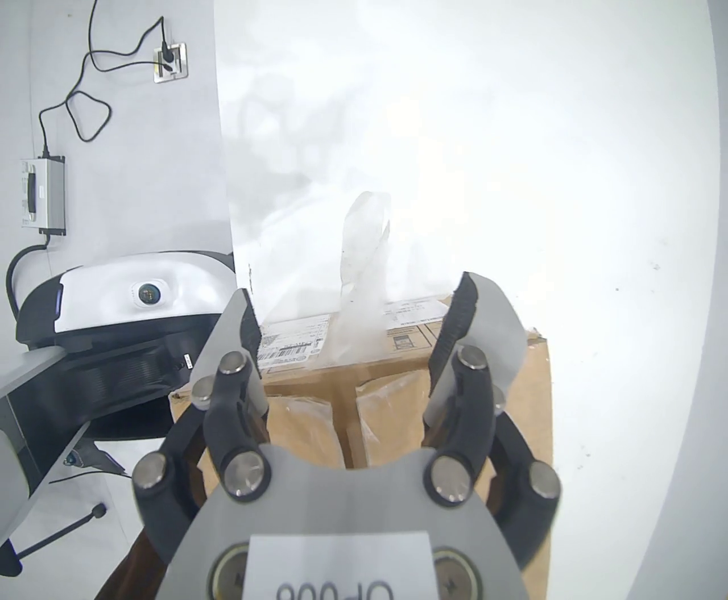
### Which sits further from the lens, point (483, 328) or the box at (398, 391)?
I think the box at (398, 391).

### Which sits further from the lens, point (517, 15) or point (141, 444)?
I think point (141, 444).

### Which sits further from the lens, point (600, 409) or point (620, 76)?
I think point (600, 409).

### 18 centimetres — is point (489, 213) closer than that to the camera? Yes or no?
No

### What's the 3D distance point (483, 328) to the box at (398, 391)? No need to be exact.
~8 centimetres

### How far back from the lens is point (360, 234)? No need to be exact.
Maybe 30 centimetres.

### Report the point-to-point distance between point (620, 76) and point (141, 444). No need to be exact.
approx 118 centimetres

